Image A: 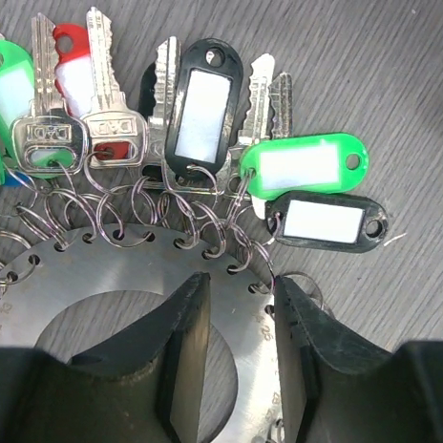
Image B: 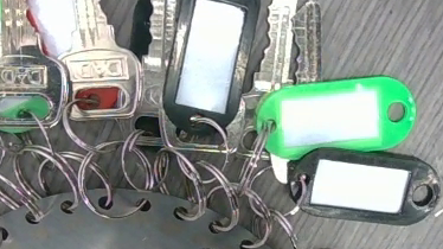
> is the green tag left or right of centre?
right
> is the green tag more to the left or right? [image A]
right
